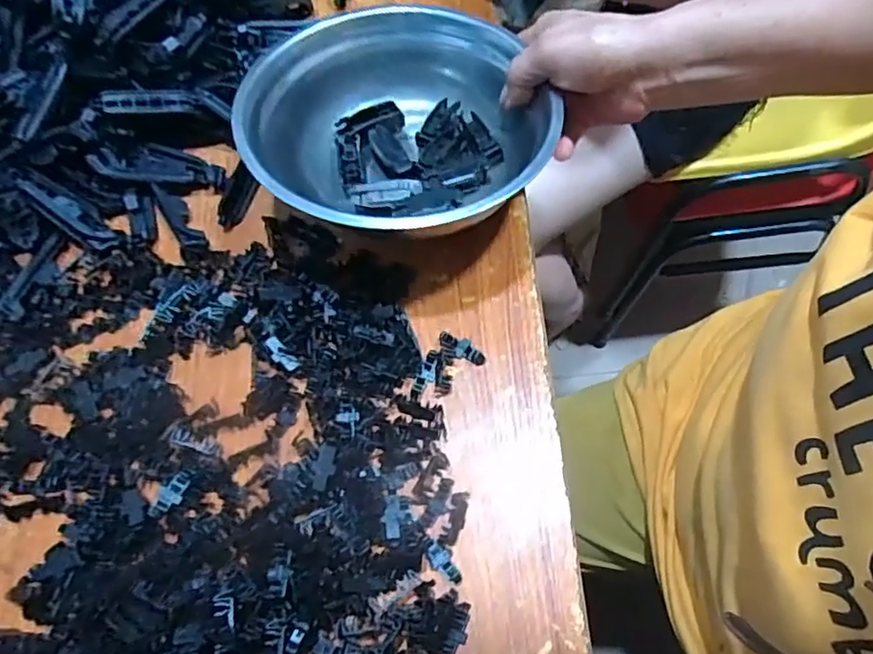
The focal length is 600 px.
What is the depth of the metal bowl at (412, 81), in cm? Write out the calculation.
Edge pixels: (231, 120), (562, 120)
Actual span ≈ 22.6 cm
Span in the image = 562 − 231 = 331 px
Distance from the camera = focal length × actual span / span in the image = 600 × 22.6 / 331 = 41.0 cm
